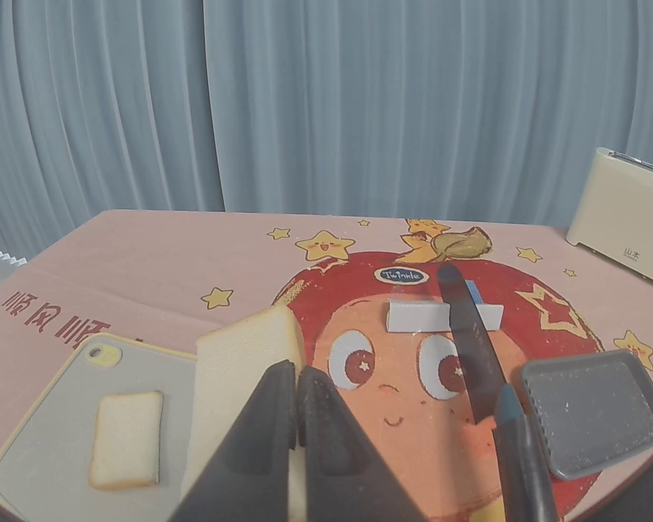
Prompt: Distance between pixel <309, 231> and pixel <395, 296> please
(Unit: mm)
Response: About 187 mm.

Prompt: Looking from the camera, how much further away is pixel <164, 168> than pixel <390, 236> (mm)?
Response: 519 mm more distance.

Prompt: closer one? pixel <409, 165> / pixel <309, 231>
Response: The nearer one is pixel <309, 231>.

Prompt: Find the real distance, not the image one, between pixel <438, 308> and pixel <164, 168>. (Unit: mm)
Response: Looks like 1097 mm.

Prompt: What's the camera depth reading for pixel <395, 296> (mm)?
Response: It's about 306 mm away.

Prompt: Ranking pixel <438, 308> and pixel <304, 20> by distance from the camera, which comes out farther?
Response: I think pixel <304, 20>.

